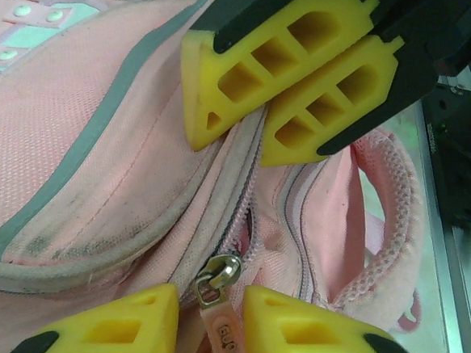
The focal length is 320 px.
Query: how much further does the gripper need to advance to be level with the pink fabric backpack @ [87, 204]
Tell me briefly.
Result: 0.8 inches.
Query: quick one: wrist camera frame, up or down for the fingers to point at the pink fabric backpack
Tell me briefly.
Result: Up in the wrist-cam view.
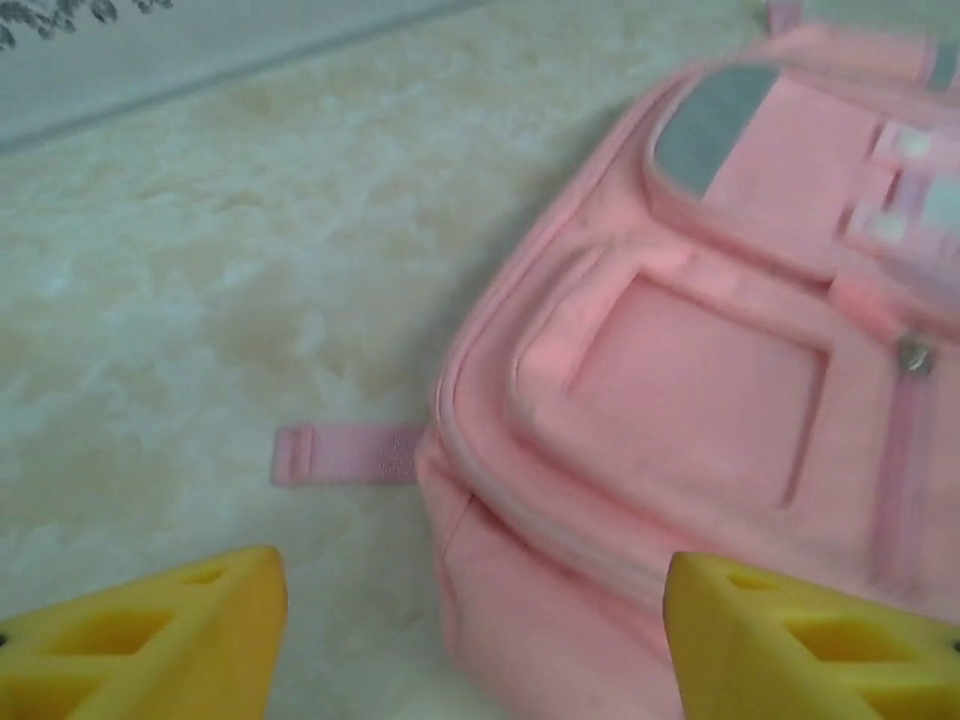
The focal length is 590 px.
Query: how much further does the gripper need to advance to be level with the bag @ [708, 360]
Tell me briefly.
Result: 4.5 inches.
